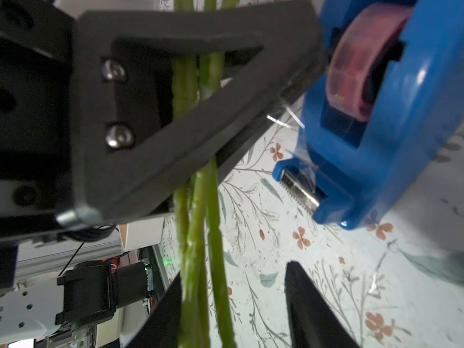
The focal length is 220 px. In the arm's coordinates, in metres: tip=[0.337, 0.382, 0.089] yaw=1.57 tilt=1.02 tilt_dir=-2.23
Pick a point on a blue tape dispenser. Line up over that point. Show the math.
Blue tape dispenser: pixel (421, 128)
Where the gripper would land: (332, 243)
Error right in the image ≈ 0.056 m
Error up in the image ≈ 0.056 m
Image right, in the arm's axes = (cos(yaw), sin(yaw)) = (cos(1.57), sin(1.57)) = (0.001, 1.000)
Image up, in the arm's axes = (-sin(yaw), cos(yaw)) = (-1.000, 0.001)
Move = error right * image right + error up * image up = 0.056 * (0.001, 1.000) + 0.056 * (-1.000, 0.001) = (-0.056, 0.056) m
New position = tip + move = (0.337, 0.382) + (-0.056, 0.056) = (0.281, 0.438) m
Distance to move = sqrt((-0.056)^2 + 0.056^2) = 0.079 m
Already lined up (within 0.02 m)? 0.079 >= 0.02, so no
